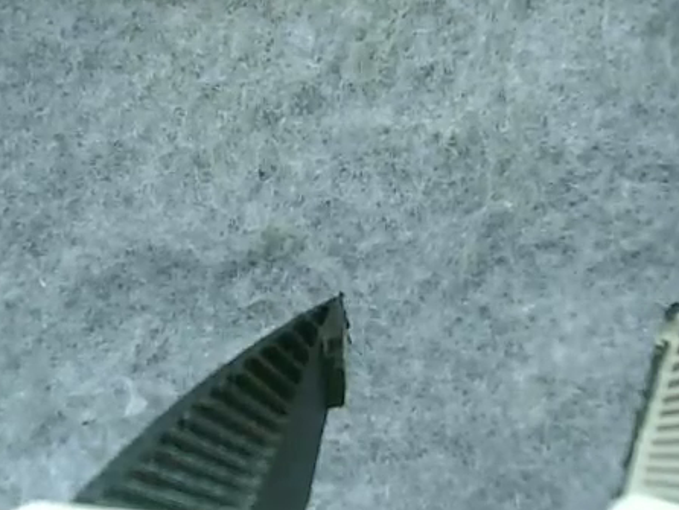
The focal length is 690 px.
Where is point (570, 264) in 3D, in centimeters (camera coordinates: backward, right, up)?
(-13.9, 4.7, -0.2)

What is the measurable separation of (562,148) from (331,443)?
0.265 feet

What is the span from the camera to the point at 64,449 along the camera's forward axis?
0.560ft

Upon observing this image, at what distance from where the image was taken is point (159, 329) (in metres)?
0.163

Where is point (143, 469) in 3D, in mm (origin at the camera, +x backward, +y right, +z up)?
(-88, -24, -27)

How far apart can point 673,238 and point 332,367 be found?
0.072 m

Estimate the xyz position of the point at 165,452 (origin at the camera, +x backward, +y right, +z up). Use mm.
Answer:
(-91, -22, -25)

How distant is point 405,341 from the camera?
14.9 cm

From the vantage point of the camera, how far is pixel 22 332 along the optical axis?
17.3 centimetres

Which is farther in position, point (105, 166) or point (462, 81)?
point (105, 166)

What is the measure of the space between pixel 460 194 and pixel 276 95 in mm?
47

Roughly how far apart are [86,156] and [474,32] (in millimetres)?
95

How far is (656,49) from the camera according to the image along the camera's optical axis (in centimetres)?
13.3

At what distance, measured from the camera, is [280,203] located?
6.08 inches

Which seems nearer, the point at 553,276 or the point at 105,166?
the point at 553,276

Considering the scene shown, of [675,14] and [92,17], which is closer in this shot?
[675,14]

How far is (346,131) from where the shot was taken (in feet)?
0.491

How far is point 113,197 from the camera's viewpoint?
16.5 centimetres

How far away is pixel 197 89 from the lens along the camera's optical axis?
0.158 m

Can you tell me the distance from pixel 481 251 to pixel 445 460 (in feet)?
0.148

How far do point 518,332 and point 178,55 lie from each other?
0.098 metres
